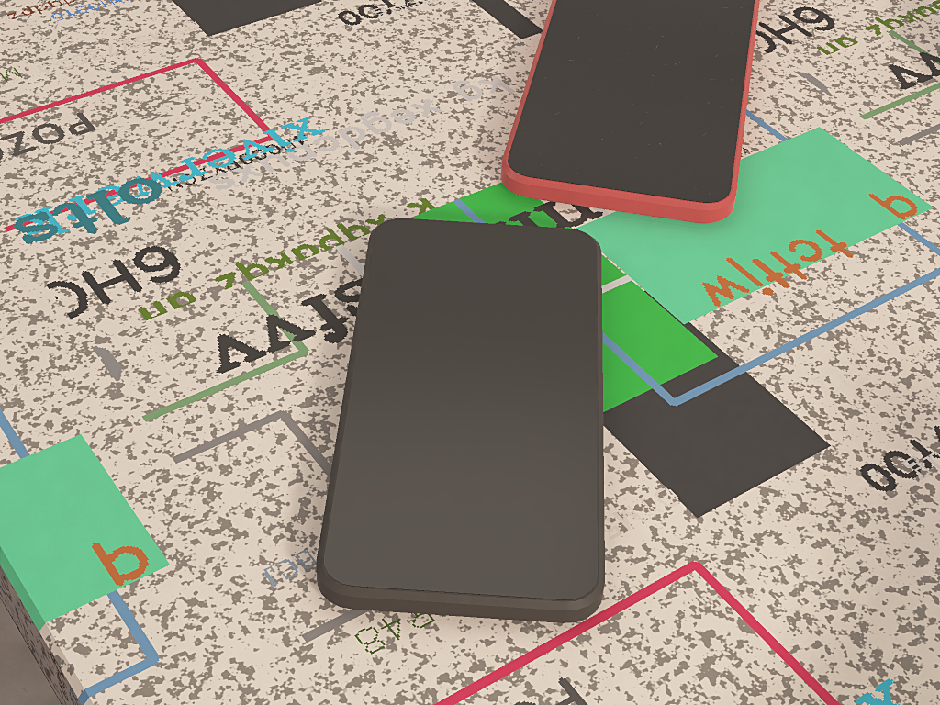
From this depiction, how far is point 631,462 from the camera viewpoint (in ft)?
1.377

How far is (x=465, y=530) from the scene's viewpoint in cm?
38.9

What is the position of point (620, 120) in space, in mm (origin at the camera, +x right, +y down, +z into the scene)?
(51, -79, 524)

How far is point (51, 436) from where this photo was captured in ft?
1.376

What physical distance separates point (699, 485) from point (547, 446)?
0.042m

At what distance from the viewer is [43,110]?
53.1cm

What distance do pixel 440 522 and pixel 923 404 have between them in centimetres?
14.8

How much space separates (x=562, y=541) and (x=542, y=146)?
16.9cm

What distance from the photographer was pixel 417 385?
1.401 feet

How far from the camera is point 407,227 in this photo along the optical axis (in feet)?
1.567

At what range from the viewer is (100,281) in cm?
46.7

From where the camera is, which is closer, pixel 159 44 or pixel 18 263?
pixel 18 263

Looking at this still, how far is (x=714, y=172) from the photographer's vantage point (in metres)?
0.504

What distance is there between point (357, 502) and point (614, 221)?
15.0 centimetres

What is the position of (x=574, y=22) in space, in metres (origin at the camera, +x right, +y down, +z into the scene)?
(0.038, -0.122, 0.569)

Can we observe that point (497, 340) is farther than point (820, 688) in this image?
Yes

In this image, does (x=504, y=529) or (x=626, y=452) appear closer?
(x=504, y=529)
